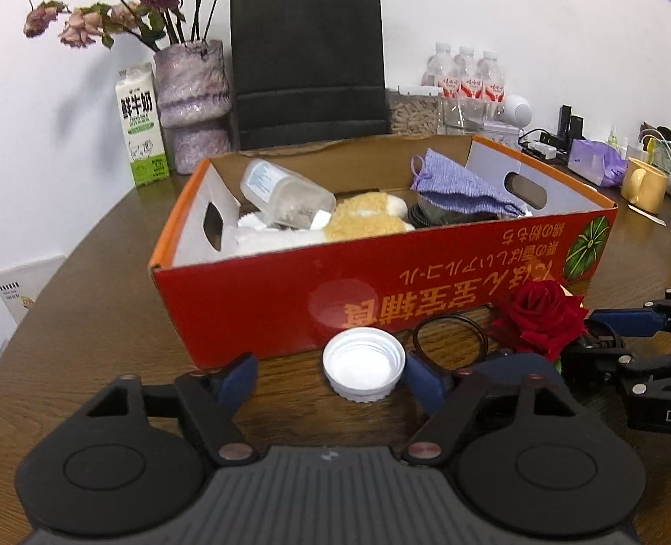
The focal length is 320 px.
Query: How far off is the orange cardboard box at (x=290, y=300) from whoever took this picture?
Result: 15.7 centimeters.
Query: In terms of distance from the camera, does the spot at pixel (x=288, y=151) exceed the plush toy at (x=364, y=221)? Return a boolean.
Result: True
Query: I want to know how far the wooden table at (x=96, y=300) is from the camera.
Result: 23.9 centimeters.
Query: Tell me which of the white cap at (x=362, y=364) and the purple knitted cloth at (x=463, y=187) sits nearer to the lens.
Result: The white cap.
Query: So is the spot at pixel (x=141, y=70) further from the camera than 100 centimeters, would you say? Return a boolean.
Result: False
Query: How far is it from the purple knitted cloth at (x=463, y=187) over to the plush toy at (x=364, y=221)?
Result: 10.9 centimeters.
Query: Tell me the distance from the viewpoint to the spot at pixel (x=423, y=49).
Result: 56.3 centimeters.
Query: how far between the orange cardboard box at (x=290, y=300) and the spot at pixel (x=415, y=305)
Result: 7.3 centimeters.
